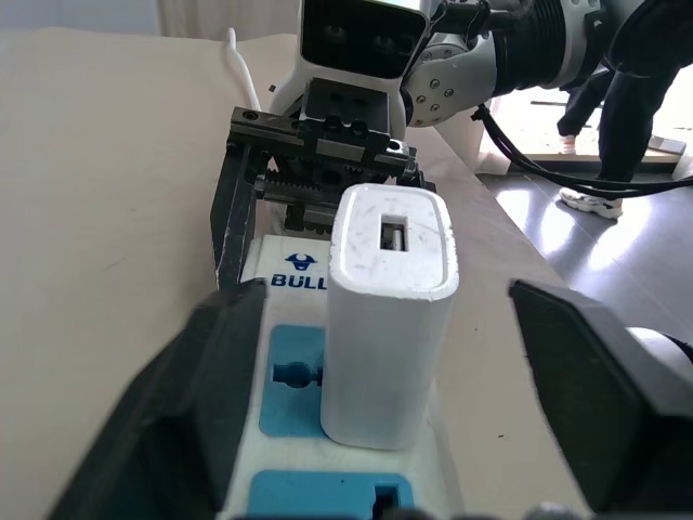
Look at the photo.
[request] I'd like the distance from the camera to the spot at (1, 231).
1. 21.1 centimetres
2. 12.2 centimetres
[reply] 1.
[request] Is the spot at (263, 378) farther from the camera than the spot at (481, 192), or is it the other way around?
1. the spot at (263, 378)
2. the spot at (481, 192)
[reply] 2.
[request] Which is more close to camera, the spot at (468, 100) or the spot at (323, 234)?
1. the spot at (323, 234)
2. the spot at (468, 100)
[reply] 1.
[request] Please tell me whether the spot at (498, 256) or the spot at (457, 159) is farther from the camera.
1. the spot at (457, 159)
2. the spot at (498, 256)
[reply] 1.
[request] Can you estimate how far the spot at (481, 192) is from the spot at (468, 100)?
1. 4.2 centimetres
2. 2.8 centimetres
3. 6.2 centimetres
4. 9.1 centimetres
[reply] 3.
